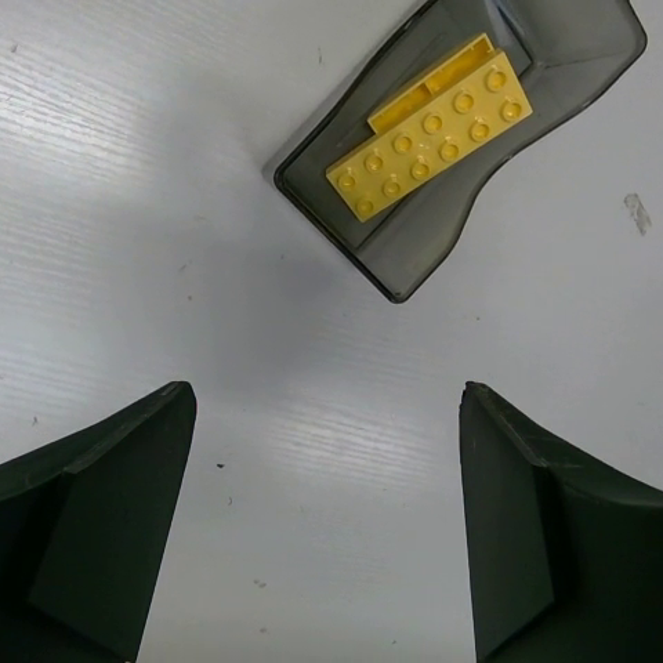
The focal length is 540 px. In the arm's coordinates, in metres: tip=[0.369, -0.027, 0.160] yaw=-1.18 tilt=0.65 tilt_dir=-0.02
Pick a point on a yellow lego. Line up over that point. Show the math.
Yellow lego: at (467, 100)
Where the gripper would land: (239, 289)
Gap right in the image ≈ 0.098 m
Gap up in the image ≈ 0.091 m
Image right, in the arm's axes = (cos(yaw), sin(yaw)) = (cos(-1.18), sin(-1.18)) = (0.381, -0.925)
Image up, in the arm's axes = (-sin(yaw), cos(yaw)) = (0.925, 0.381)
Move = gap right * image right + gap up * image up = 0.098 * (0.381, -0.925) + 0.091 * (0.925, 0.381) = (0.122, -0.056) m
Target = tip + move = (0.369, -0.027) + (0.122, -0.056) = (0.491, -0.083) m
Distance to move = sqrt(0.122^2 + (-0.056)^2) = 0.134 m
Already lined up (within 0.02 m)? 0.134 >= 0.02, so no
